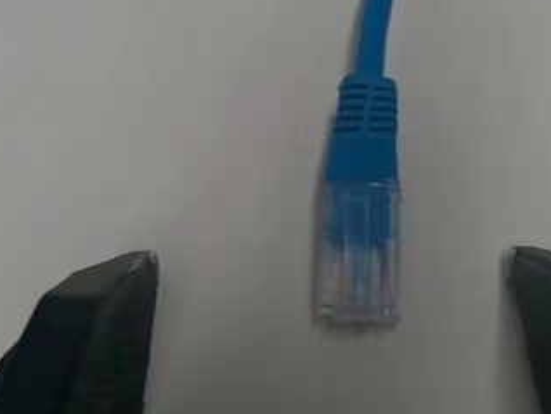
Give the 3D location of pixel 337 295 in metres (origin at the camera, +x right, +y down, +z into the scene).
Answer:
(0.009, 0.013, 0.098)

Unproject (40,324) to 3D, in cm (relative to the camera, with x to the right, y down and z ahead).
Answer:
(-2.7, 1.3, 7.7)

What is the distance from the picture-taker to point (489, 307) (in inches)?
3.88

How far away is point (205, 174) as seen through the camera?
112mm

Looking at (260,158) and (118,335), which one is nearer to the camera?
(118,335)

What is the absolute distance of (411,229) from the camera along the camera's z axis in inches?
4.13

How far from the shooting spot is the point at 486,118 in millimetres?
113

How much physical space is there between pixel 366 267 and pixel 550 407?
0.03m

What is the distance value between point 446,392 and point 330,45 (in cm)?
6.4

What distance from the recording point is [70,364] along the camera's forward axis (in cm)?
7.0

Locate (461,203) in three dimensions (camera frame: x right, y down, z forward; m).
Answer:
(0.029, -0.001, 0.106)

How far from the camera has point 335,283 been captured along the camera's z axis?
0.10 meters

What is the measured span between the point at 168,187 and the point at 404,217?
0.04 meters

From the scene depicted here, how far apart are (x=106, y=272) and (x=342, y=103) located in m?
0.05

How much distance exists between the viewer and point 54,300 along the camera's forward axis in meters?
0.08

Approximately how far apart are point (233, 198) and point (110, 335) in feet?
0.12

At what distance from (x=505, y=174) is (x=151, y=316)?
0.06 metres

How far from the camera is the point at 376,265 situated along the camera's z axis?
0.10 meters

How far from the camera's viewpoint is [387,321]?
0.10 meters
